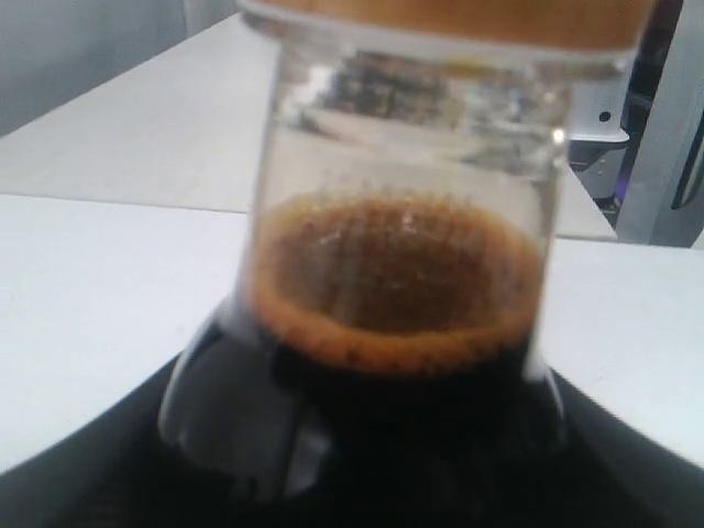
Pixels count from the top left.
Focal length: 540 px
Which object has the greater depth, the spot at (691, 259) or the spot at (29, 114)?
spot at (29, 114)

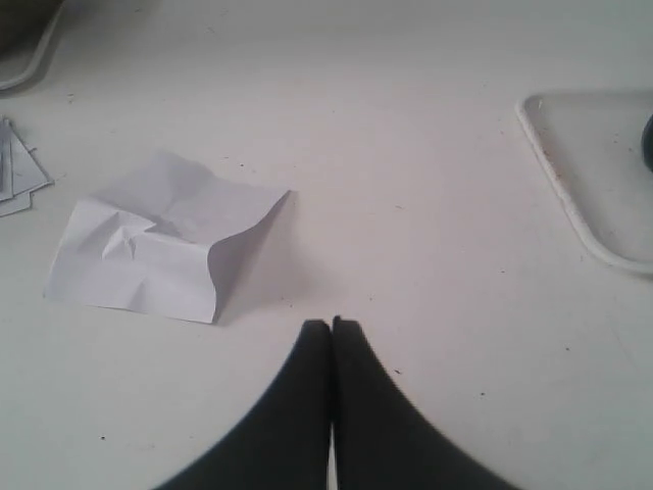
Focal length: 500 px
Which object has the greater depth, the spot at (249, 227) or the spot at (424, 138)?
spot at (424, 138)

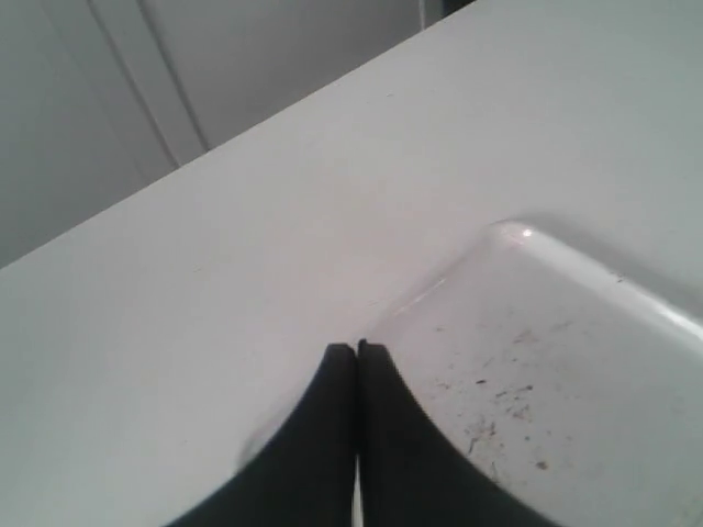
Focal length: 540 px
Which object has the greater depth, the spot at (644, 184) or the spot at (281, 412)?
spot at (644, 184)

